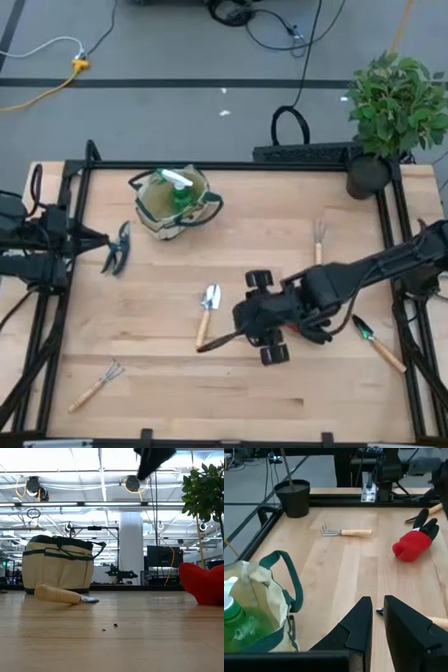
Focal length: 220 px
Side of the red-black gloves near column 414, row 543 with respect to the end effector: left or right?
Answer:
Right
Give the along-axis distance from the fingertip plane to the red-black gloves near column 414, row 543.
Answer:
About 0.42 meters
